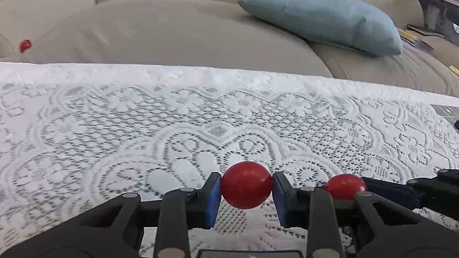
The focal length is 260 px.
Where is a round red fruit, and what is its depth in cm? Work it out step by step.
Location: (247, 181)
Endpoints: (246, 161), (246, 209)
Apparent size = 209 - 161 = 48 px
Real size ≈ 2.7 cm
Distance from the camera = focal length × real size / apparent size = 260 × 2.7 / 48 = 14.6 cm
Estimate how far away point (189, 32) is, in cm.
54.2
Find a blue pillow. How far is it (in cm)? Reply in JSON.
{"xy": [319, 16], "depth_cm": 62.1}
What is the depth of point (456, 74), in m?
0.830
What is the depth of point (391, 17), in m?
1.212
